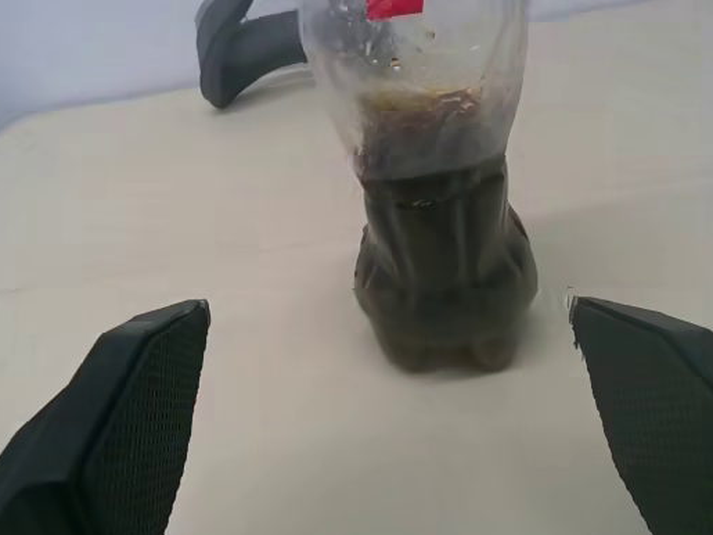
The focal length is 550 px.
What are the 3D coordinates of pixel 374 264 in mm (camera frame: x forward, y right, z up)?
(166, 5, 1)

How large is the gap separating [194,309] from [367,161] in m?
0.07

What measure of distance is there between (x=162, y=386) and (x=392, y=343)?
107mm

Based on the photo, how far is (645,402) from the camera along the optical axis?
0.08m

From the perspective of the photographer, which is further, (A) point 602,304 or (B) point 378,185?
(B) point 378,185

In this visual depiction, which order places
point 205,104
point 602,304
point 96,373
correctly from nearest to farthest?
point 96,373, point 602,304, point 205,104

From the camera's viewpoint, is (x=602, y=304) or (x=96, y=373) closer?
(x=96, y=373)

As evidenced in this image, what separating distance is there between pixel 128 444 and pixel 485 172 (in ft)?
0.36

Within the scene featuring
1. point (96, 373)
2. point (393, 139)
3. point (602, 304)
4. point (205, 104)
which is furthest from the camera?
point (205, 104)

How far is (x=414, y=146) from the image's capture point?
0.14m

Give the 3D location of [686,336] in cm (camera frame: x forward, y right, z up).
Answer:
(7.5, 4.5, -0.9)

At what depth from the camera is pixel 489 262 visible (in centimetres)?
15.6

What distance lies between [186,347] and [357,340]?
11.1 centimetres

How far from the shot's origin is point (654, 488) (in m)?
0.08

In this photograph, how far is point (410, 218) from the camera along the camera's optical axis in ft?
0.48

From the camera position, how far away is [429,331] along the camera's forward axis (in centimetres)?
16.3

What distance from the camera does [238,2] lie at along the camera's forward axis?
40.7 centimetres

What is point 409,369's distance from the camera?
181 mm

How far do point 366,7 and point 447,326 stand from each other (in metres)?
0.09

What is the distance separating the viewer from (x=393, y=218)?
14.9 cm

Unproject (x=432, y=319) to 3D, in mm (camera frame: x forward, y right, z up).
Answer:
(161, 22, -15)

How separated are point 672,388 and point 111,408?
0.07m
